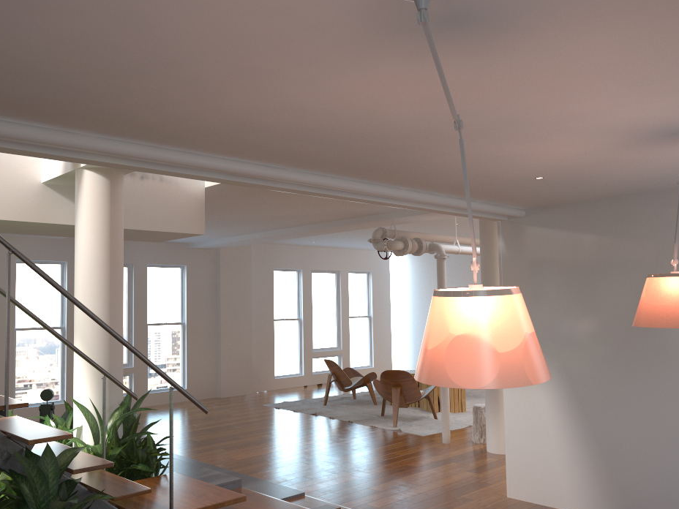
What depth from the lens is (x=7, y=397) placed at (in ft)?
9.11

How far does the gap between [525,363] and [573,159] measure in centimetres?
220

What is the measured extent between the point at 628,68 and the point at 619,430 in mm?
3333

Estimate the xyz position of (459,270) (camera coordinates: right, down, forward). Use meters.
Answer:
(2.61, 0.36, 14.10)

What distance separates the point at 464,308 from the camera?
163 centimetres

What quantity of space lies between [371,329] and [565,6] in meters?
13.0

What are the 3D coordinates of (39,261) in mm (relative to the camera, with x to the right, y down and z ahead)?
(-4437, 103, 9559)

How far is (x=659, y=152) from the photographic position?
337cm

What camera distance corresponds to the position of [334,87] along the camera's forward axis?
7.42 feet

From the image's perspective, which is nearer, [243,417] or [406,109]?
[406,109]

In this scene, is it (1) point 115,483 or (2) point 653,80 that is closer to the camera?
(2) point 653,80

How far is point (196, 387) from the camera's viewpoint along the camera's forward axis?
11195 millimetres

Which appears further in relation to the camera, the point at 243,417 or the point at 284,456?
the point at 243,417

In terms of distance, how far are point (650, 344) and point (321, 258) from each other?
9.30m

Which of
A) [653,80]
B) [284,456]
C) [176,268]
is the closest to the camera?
[653,80]

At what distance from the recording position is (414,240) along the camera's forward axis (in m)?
7.48

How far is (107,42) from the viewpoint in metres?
1.84

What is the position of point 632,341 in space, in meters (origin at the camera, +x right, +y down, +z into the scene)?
(2.09, 0.62, 4.64)

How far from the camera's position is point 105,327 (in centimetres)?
310

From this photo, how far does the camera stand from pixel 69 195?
5134 mm

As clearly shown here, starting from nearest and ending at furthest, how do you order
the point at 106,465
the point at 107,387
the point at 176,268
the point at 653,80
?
the point at 653,80
the point at 106,465
the point at 107,387
the point at 176,268

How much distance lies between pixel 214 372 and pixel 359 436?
441 cm

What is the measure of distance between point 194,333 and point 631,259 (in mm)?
8146
